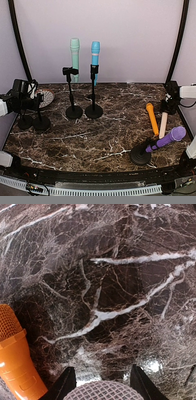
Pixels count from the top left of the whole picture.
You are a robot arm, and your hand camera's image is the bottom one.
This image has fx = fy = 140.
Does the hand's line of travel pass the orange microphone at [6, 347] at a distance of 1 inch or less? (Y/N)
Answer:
N
